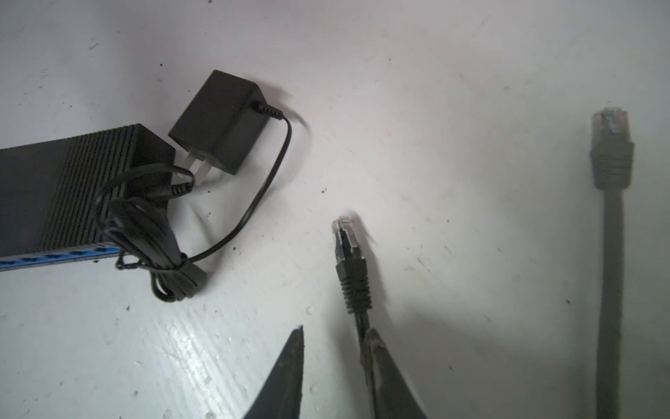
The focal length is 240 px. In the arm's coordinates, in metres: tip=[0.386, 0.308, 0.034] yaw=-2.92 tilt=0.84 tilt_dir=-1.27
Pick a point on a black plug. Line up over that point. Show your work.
Black plug: pixel (348, 246)
Where the gripper would land: (335, 333)
Offset right in the image ≈ 0.007 m
Offset up in the image ≈ 0.037 m
Image right, in the arm's axes = (cos(yaw), sin(yaw)) = (cos(-2.92), sin(-2.92)) = (-0.976, -0.220)
Image up, in the arm's axes = (-sin(yaw), cos(yaw)) = (0.220, -0.976)
Move = offset right × image right + offset up × image up = 0.007 × (-0.976, -0.220) + 0.037 × (0.220, -0.976) = (0.001, -0.038) m
Goal = tip + move = (0.386, 0.308) + (0.001, -0.038) = (0.387, 0.270) m
Distance to move = √(0.001² + (-0.038)²) = 0.038 m
Already lined up (within 0.02 m)? 0.038 ≥ 0.02, so no
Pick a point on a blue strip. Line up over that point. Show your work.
Blue strip: pixel (54, 259)
Where the gripper would land: (335, 333)
Offset right in the image ≈ -0.160 m
Offset up in the image ≈ 0.036 m
Image right, in the arm's axes = (cos(yaw), sin(yaw)) = (cos(-2.92), sin(-2.92)) = (-0.976, -0.220)
Image up, in the arm's axes = (-sin(yaw), cos(yaw)) = (0.220, -0.976)
Move = offset right × image right + offset up × image up = -0.160 × (-0.976, -0.220) + 0.036 × (0.220, -0.976) = (0.164, 0.000) m
Goal = tip + move = (0.386, 0.308) + (0.164, 0.000) = (0.550, 0.308) m
Distance to move = √(0.164² + 0.000²) = 0.164 m
Already lined up (within 0.02 m)? 0.164 ≥ 0.02, so no
